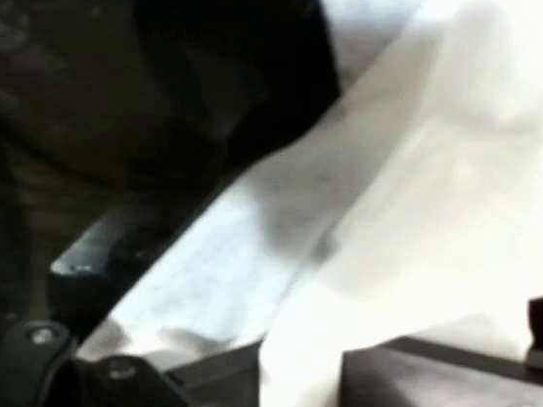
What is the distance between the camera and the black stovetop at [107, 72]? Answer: 135mm
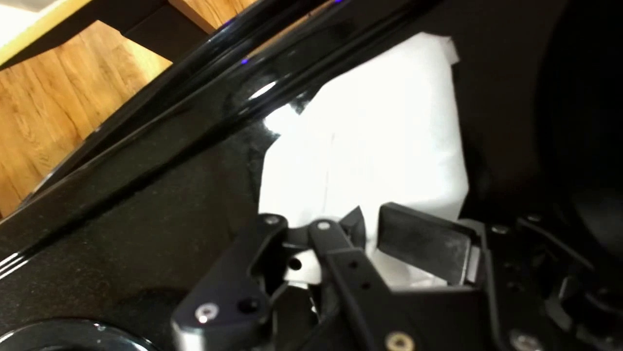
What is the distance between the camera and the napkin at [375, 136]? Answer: 155mm
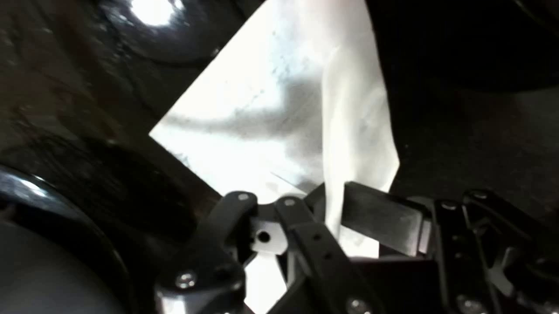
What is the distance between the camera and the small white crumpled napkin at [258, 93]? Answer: 160mm
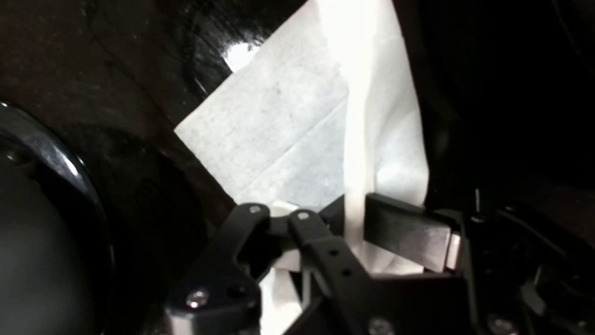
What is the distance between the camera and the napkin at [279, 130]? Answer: 166mm
